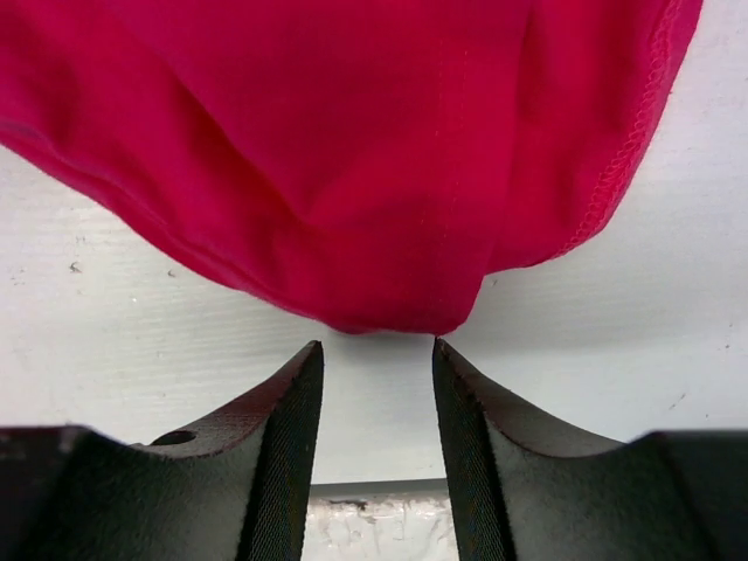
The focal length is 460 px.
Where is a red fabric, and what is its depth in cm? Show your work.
Location: (344, 158)
Edge pixels: (39, 167), (635, 167)
Size in the image = 635 − 39 = 596 px
Actual size ≈ 15.3 cm
Distance = focal length × actual size ÷ size in the image = 460 × 15.3 ÷ 596 = 11.8 cm
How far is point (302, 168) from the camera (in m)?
0.113
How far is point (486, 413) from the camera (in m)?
0.087
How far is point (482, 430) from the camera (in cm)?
8.3
